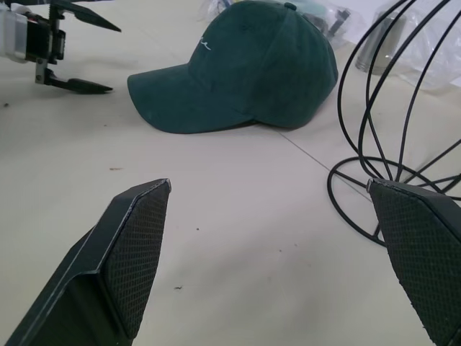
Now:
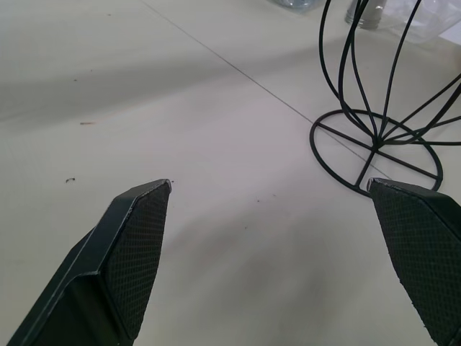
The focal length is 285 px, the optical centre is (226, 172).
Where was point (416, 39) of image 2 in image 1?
[427, 86]
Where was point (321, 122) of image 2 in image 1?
[338, 169]
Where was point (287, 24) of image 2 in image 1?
hidden
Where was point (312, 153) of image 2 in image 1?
[330, 201]
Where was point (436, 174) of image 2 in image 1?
hidden
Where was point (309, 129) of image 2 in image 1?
[326, 177]
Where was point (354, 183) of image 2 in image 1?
[372, 233]
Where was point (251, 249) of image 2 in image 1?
[274, 302]
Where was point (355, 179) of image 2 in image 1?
[373, 229]
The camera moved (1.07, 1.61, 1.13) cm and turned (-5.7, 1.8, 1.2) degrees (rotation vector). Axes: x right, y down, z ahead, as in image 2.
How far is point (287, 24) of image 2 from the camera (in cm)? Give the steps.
In image 1: hidden, so can't triangulate
Depth ≈ 43.7 cm
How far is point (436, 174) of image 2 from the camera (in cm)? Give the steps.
In image 1: hidden, so can't triangulate
Depth ≈ 25.4 cm
